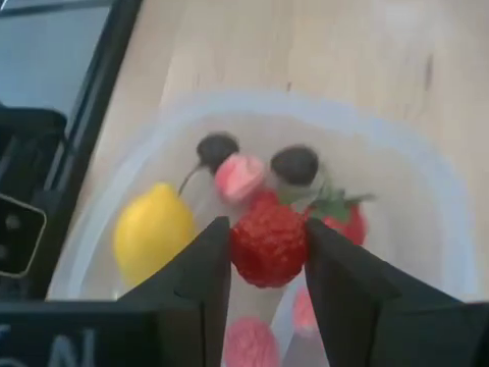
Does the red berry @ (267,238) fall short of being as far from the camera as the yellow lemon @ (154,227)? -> yes
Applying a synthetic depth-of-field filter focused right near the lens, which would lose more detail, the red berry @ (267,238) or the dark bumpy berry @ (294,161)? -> the dark bumpy berry
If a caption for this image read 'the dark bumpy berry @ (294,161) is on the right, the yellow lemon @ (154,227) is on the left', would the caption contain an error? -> no
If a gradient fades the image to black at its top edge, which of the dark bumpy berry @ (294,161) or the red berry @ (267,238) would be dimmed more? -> the dark bumpy berry
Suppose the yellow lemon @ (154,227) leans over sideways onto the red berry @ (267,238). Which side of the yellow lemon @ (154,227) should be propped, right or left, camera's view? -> right
